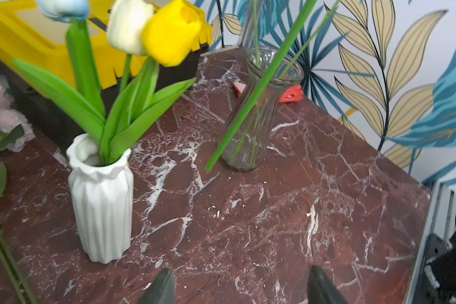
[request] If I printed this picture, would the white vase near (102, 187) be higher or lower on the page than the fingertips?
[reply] higher
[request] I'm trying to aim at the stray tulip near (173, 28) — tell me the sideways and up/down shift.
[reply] left by 4.7 cm; up by 6.7 cm
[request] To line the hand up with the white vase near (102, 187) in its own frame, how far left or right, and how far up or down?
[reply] left by 13.2 cm; down by 6.7 cm
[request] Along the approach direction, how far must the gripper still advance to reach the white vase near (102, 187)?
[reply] around 13.4 cm
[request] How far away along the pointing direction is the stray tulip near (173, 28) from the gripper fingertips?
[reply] around 12.9 cm
